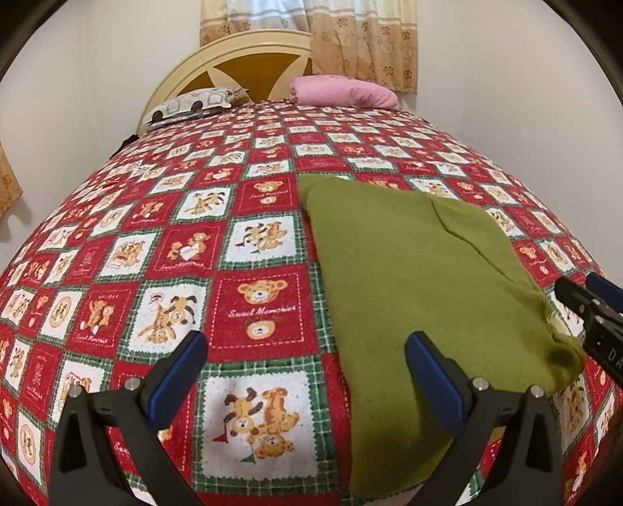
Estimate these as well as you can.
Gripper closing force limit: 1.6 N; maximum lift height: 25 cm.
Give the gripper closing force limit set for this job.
The gripper closing force limit is 1.6 N.
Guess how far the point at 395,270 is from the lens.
161mm
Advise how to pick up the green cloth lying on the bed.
Pinch a loose edge or fold gently and lift slowly so the bedspread isn't pulled up with it.
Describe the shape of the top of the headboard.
A curved arch
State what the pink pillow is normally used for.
It is normally used to support a person's head while resting or sleeping.
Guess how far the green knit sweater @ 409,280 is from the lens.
156mm
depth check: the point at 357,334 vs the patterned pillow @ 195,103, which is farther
the patterned pillow @ 195,103
